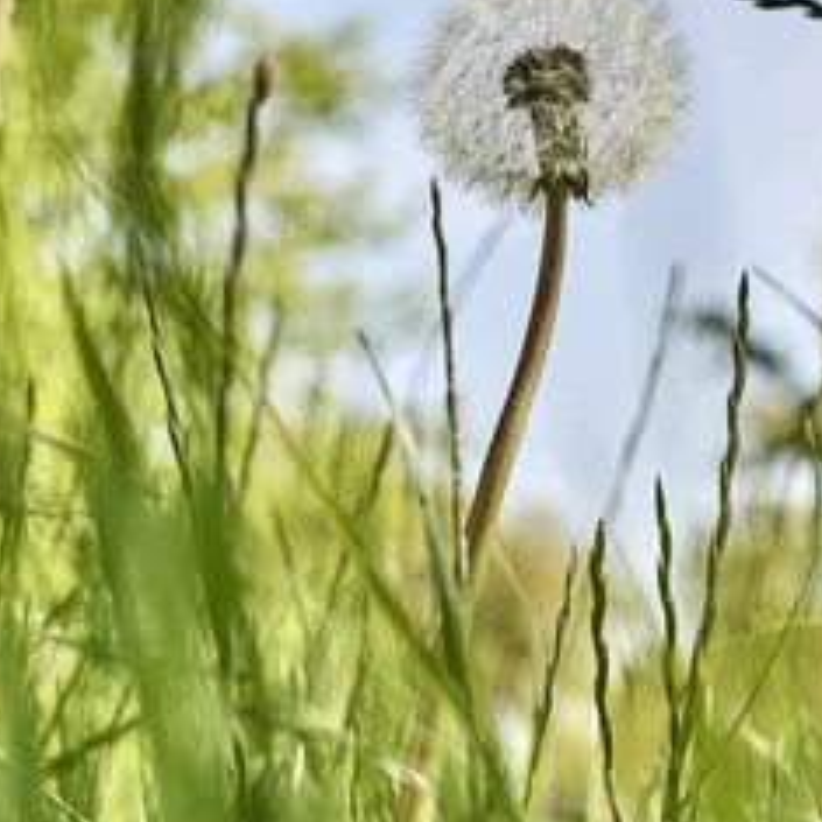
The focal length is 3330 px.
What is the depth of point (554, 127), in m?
0.586
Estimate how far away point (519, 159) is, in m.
0.592
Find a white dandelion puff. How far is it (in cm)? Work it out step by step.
Pixel: (550, 78)
Opposite edges: (421, 113), (683, 47)
Span in pixels = sqrt((683 - 421)**2 + (113 - 47)**2) = 270 px
Actual span ~ 4.9 cm
Distance = focal length * actual span / span in pixels = 3330 * 4.9 / 270 = 60.4 cm
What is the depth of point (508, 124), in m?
0.595
